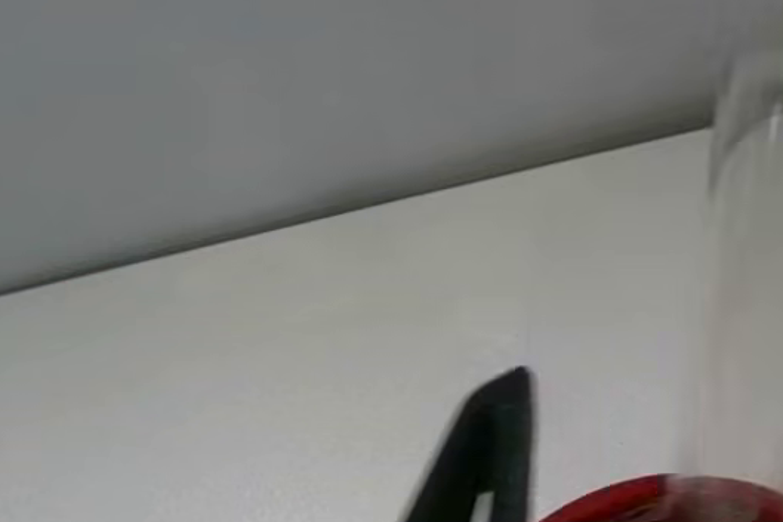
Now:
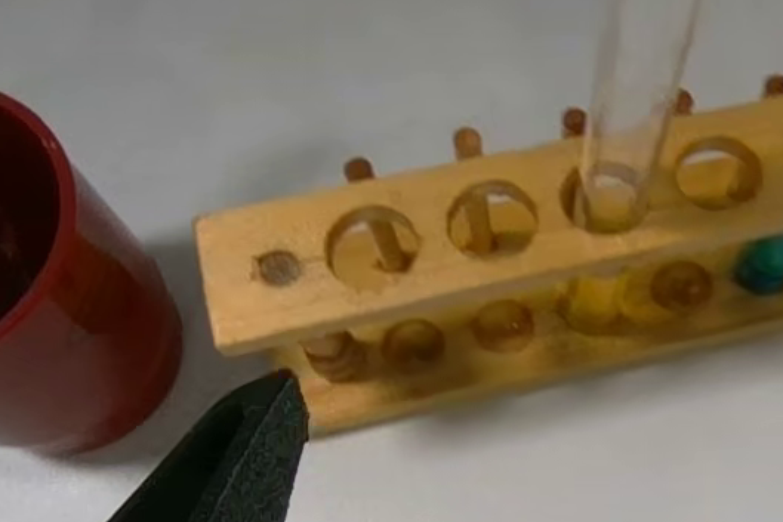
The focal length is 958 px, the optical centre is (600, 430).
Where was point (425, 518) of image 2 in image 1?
out of view
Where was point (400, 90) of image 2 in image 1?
out of view
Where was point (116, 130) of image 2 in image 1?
[706, 406]
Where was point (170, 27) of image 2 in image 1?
[758, 260]
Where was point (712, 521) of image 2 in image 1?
out of view
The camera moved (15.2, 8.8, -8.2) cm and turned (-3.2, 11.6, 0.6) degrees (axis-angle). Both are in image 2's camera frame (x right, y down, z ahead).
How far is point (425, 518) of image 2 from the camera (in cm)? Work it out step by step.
In image 1: out of view, so can't triangulate
Depth ≈ 30.7 cm
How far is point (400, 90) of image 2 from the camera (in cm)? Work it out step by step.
In image 1: out of view, so can't triangulate
Depth ≈ 35.5 cm
